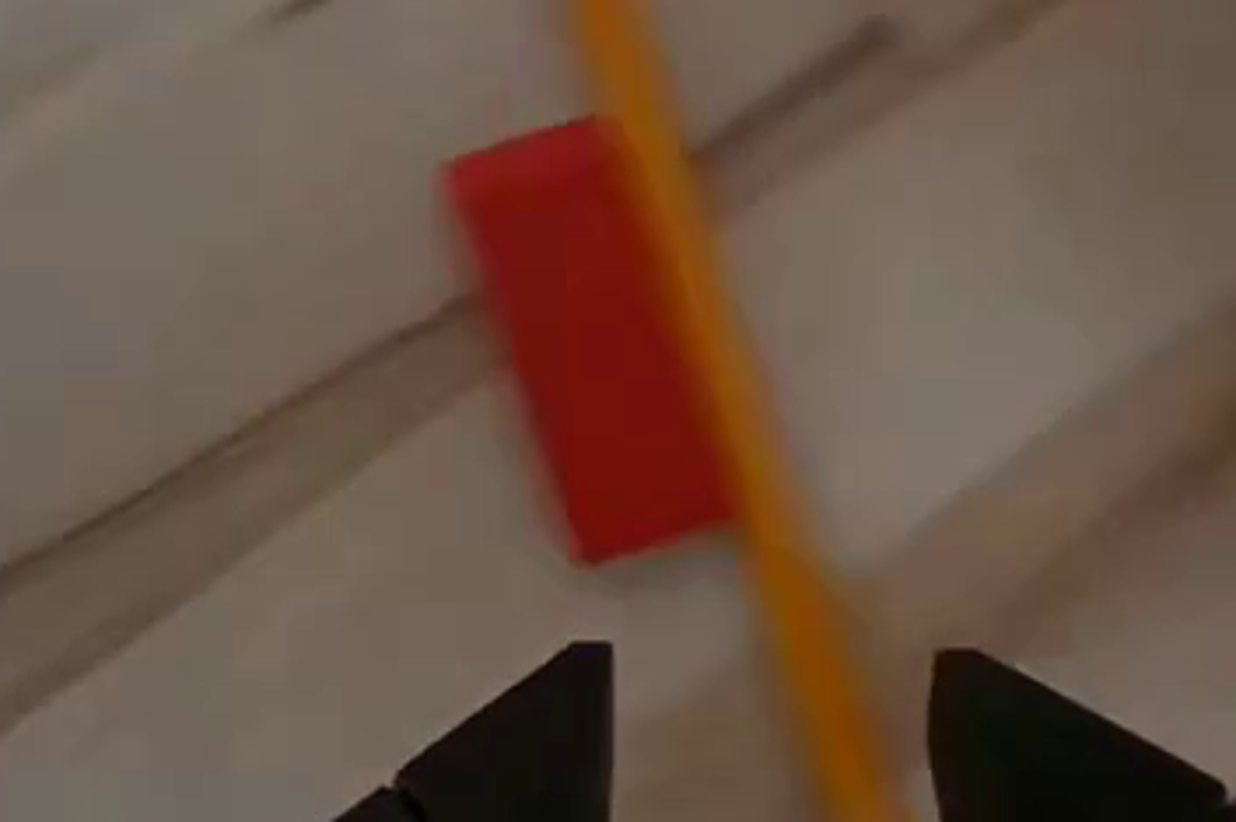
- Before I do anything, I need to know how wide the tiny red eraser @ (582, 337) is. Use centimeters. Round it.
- 2 centimeters or so.
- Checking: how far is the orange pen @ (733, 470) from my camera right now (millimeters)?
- Maybe 134 millimeters.
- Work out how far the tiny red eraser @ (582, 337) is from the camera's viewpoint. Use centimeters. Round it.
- That's 13 centimeters.
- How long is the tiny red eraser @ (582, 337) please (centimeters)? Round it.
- Maybe 5 centimeters.
